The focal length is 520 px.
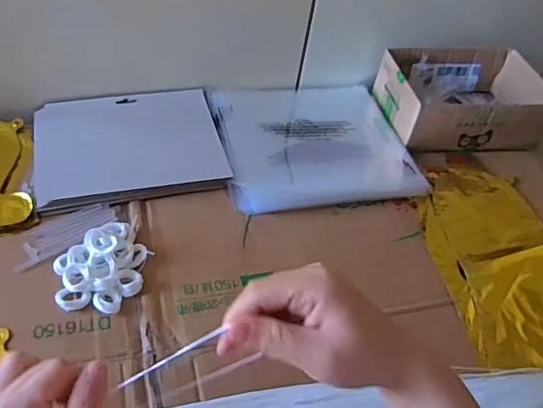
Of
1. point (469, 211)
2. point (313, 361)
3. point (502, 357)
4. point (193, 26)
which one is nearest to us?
point (313, 361)

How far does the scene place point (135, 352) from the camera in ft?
1.429

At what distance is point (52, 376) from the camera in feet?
0.932

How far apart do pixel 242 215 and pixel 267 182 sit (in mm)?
51

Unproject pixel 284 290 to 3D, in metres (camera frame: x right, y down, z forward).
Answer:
(0.007, 0.047, 0.281)

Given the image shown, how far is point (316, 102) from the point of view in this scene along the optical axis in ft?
2.348

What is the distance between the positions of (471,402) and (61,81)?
0.602 metres

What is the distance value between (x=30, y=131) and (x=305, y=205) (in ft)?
1.113

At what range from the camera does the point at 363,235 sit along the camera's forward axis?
1.843 feet

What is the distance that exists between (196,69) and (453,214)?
392mm

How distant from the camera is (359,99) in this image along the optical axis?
73.5 centimetres

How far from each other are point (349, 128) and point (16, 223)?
1.340 feet

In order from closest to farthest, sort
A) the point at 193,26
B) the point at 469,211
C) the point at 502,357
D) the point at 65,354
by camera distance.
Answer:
the point at 65,354 → the point at 502,357 → the point at 469,211 → the point at 193,26

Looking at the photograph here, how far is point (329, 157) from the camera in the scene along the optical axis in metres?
0.620

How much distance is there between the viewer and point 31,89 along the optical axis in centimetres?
65.6

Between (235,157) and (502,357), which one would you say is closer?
(502,357)

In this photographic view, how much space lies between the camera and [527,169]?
677 millimetres

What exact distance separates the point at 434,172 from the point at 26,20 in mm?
540

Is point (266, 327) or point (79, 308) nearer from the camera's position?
point (266, 327)

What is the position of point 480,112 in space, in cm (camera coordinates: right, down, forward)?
(24.8, -10.9, 63.8)

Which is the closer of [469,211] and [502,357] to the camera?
[502,357]

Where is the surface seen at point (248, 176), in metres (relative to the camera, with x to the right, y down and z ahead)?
(-0.026, -0.031, 0.583)

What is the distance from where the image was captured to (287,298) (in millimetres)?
281
